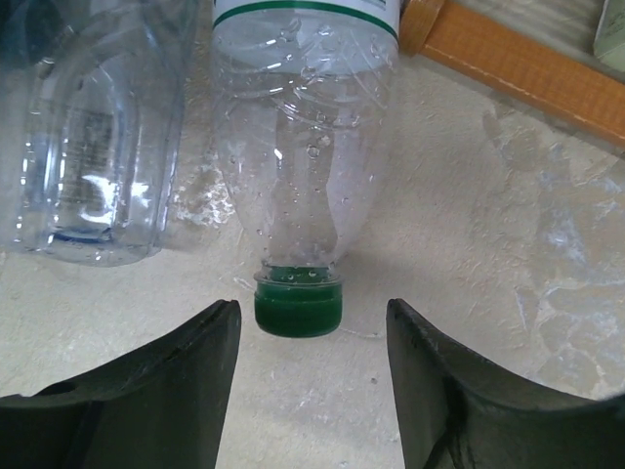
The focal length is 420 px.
the point at (286, 270) camera distance: 0.144 meters
the point at (349, 170) camera depth: 0.139 meters
the point at (260, 75) observed depth: 0.128 meters
spatial distance the point at (113, 388) to the point at (467, 294): 0.154 meters
